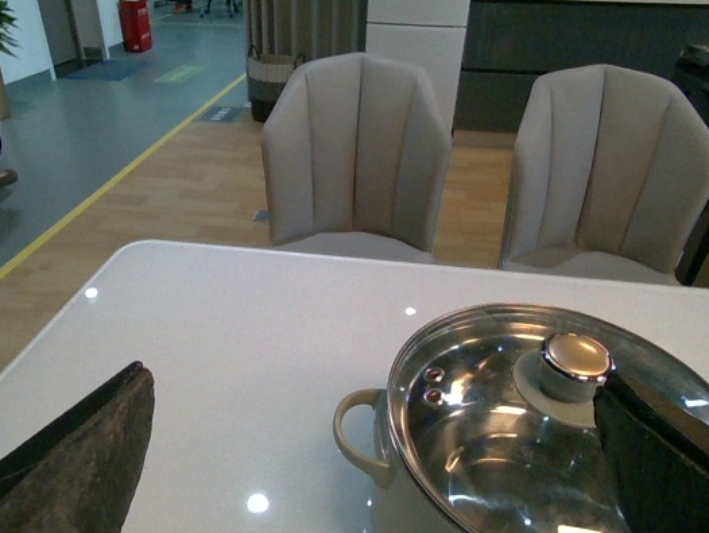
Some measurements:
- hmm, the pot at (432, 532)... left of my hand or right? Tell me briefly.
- For alignment with the pot at (432, 532), the direction of travel is right.
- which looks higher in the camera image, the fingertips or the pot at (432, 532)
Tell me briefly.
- In the camera image, the fingertips appear higher than the pot at (432, 532).
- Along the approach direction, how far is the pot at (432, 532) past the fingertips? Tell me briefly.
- The along-axis distance from the fingertips to the pot at (432, 532) works out to 12.1 centimeters.
